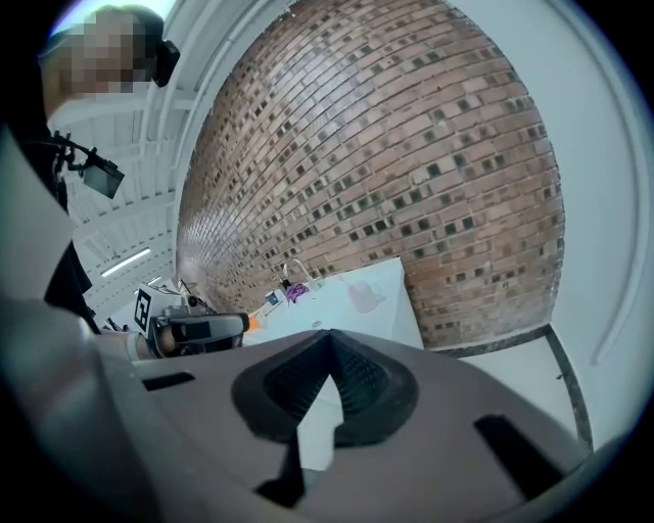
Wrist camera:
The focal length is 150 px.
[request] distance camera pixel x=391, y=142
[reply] It's 49.8 centimetres away.
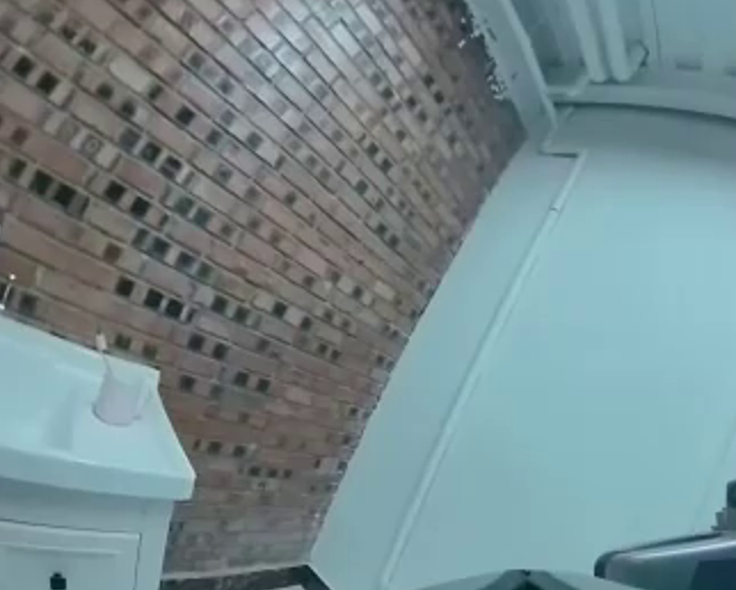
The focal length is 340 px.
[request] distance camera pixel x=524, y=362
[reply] It's 111.2 centimetres away.
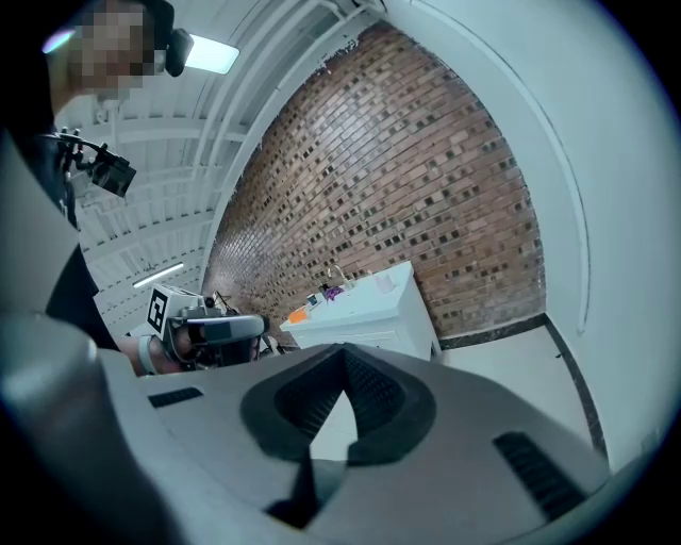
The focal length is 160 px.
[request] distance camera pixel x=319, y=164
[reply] It's 108.7 centimetres away.
